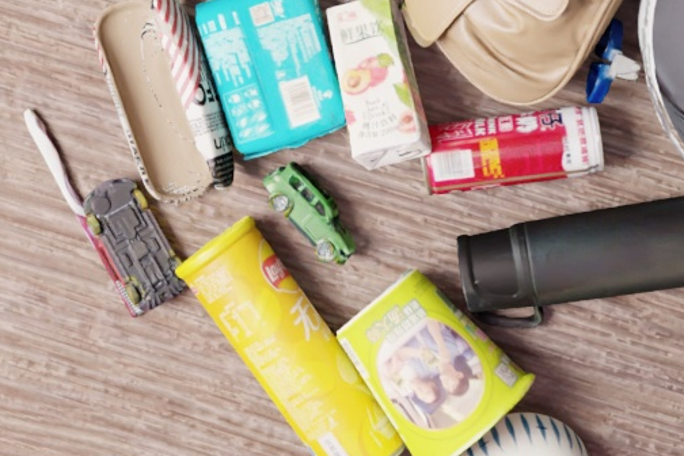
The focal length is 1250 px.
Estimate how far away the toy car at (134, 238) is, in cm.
97.5
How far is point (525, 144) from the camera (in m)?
0.908
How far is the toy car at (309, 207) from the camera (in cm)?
95.8
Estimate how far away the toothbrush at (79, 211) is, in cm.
98.9
